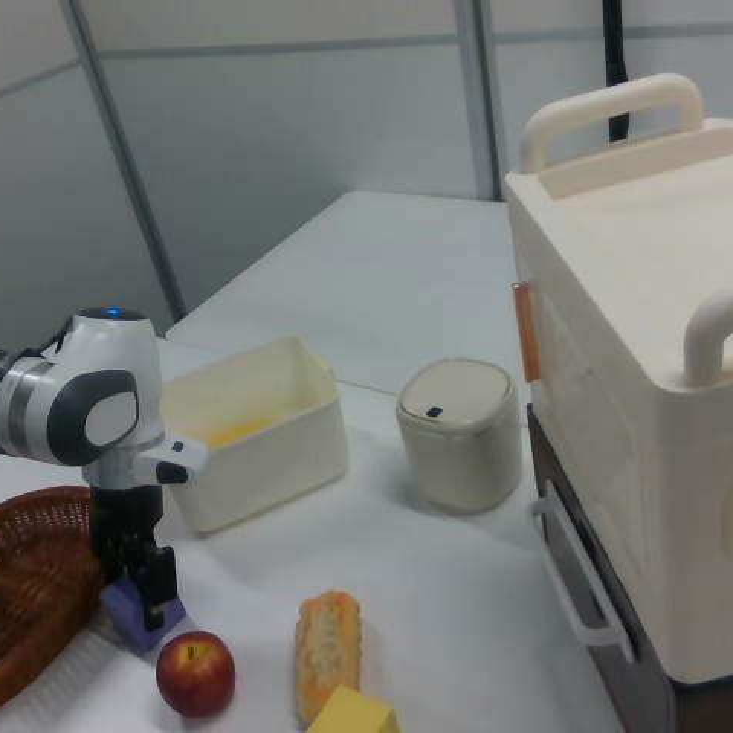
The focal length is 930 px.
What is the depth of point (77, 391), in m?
0.83
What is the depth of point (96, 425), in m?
0.85
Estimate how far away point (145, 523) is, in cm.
97.4
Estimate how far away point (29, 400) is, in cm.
83.3
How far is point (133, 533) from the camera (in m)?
0.97
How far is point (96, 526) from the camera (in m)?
0.98
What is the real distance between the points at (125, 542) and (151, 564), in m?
0.05
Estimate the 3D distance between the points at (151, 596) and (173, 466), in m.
0.14
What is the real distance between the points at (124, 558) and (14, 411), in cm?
23.0
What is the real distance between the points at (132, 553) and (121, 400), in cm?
20.2
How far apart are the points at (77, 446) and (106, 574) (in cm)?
27.1
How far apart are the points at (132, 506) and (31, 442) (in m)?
0.16
